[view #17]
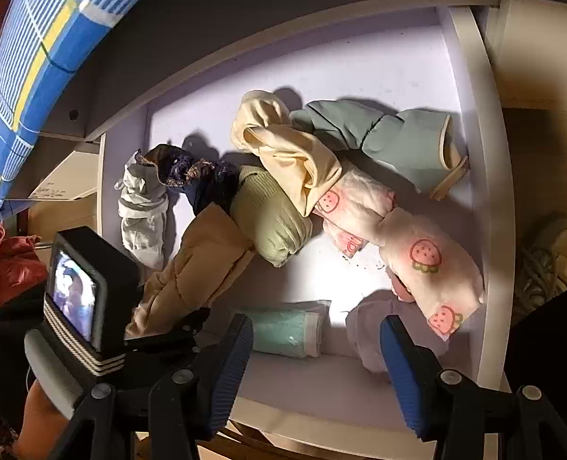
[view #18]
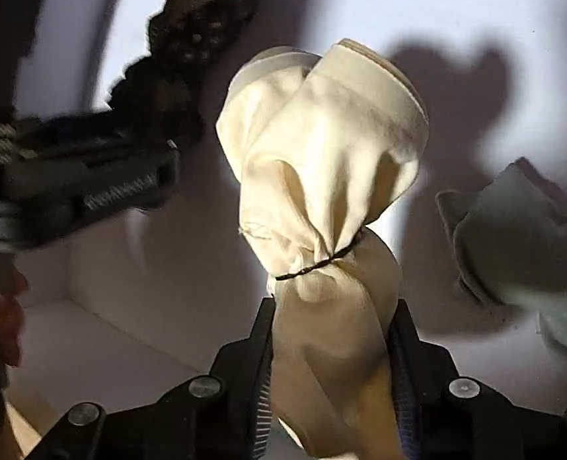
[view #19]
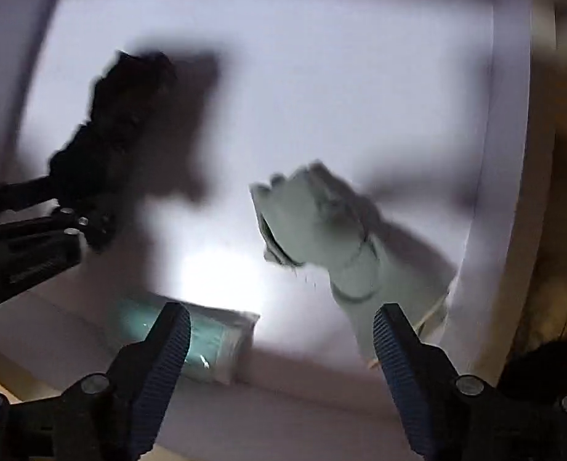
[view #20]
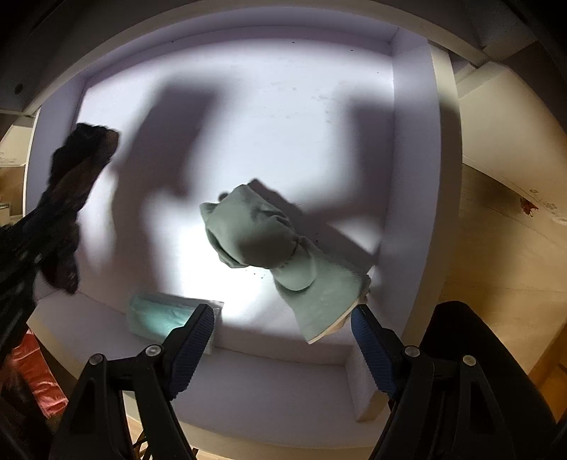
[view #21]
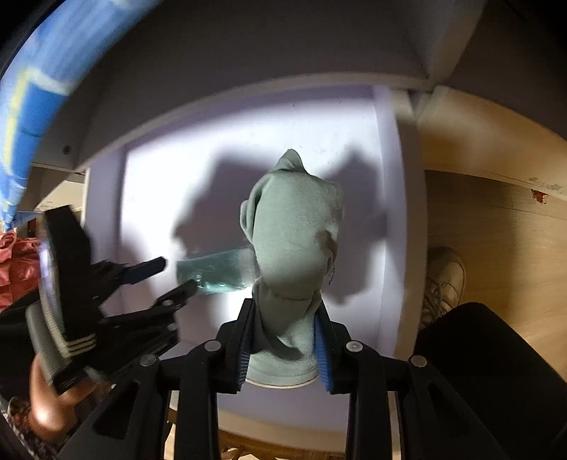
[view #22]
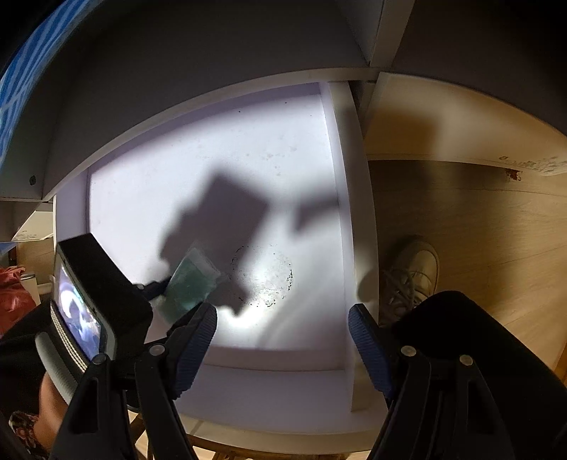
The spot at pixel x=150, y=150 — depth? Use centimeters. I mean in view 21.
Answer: 30.0 cm.
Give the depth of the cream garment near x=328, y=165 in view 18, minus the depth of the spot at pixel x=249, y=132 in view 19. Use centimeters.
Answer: -18.4 cm.
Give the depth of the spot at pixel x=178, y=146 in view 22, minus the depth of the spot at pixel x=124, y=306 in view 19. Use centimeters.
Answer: -4.4 cm.
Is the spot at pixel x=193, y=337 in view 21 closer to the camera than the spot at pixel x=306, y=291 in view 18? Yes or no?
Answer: No.
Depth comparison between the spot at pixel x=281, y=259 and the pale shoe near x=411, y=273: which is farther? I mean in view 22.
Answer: The pale shoe near x=411, y=273.
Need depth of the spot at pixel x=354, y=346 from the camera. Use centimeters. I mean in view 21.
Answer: 7.4 cm.
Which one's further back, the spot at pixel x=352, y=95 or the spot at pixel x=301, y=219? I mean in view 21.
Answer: The spot at pixel x=352, y=95.
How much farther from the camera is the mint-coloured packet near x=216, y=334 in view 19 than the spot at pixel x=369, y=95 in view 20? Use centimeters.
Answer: 11.3 cm.
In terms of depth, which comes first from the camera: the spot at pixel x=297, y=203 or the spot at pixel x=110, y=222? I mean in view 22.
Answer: The spot at pixel x=297, y=203.
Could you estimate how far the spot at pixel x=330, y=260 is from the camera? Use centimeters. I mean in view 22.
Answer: 22.8 cm.
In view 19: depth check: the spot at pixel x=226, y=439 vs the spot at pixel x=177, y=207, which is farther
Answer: The spot at pixel x=177, y=207.
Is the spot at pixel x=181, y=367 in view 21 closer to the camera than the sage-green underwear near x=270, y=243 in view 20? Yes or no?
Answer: Yes.
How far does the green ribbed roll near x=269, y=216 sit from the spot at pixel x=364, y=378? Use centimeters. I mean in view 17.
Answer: 15.4 cm.
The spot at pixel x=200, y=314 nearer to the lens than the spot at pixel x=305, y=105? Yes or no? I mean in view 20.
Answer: Yes.
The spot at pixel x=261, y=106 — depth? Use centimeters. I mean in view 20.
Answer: 17.5 cm.
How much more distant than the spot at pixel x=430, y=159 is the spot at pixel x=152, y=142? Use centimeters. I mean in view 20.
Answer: 7.8 cm.
